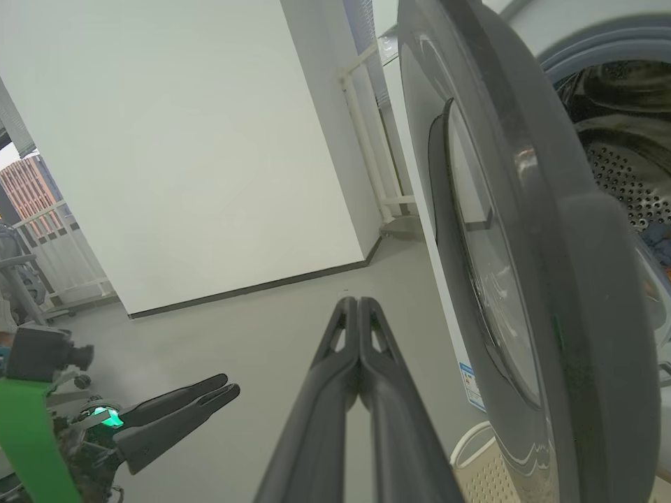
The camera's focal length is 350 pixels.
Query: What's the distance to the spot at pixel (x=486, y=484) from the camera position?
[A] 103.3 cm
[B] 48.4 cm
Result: [B] 48.4 cm
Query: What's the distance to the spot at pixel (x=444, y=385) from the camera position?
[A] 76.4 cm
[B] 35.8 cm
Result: [A] 76.4 cm
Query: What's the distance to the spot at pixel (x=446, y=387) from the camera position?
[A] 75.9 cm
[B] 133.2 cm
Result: [A] 75.9 cm
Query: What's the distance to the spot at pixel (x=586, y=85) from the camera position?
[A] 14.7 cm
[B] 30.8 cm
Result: [B] 30.8 cm
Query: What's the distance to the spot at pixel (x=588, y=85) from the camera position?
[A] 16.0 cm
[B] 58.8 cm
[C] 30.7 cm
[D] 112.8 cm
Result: [C] 30.7 cm
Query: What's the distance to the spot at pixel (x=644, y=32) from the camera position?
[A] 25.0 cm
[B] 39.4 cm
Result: [A] 25.0 cm
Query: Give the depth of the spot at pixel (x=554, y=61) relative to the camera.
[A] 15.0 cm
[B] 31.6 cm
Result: [B] 31.6 cm
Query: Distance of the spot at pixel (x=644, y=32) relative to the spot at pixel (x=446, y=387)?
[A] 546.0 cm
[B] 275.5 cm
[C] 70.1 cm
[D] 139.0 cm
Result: [C] 70.1 cm
